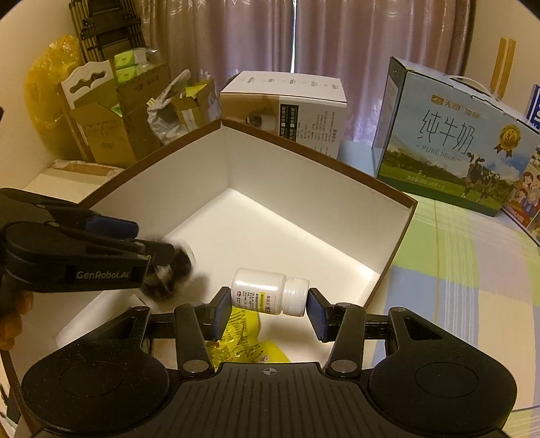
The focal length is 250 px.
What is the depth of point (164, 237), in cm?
30.2
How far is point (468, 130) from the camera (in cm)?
25.0
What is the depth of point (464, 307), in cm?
23.6
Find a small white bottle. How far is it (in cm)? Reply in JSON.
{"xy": [259, 291], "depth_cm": 12.9}
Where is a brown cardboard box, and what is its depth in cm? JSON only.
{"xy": [118, 140], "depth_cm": 78.4}
